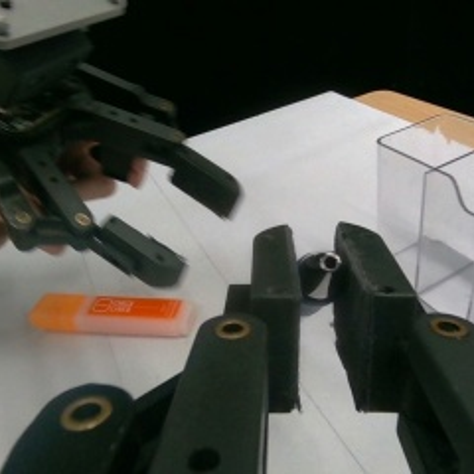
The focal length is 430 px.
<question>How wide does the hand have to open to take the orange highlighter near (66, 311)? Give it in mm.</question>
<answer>25 millimeters</answer>
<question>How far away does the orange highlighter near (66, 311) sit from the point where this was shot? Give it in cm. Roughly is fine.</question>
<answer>30 centimeters</answer>
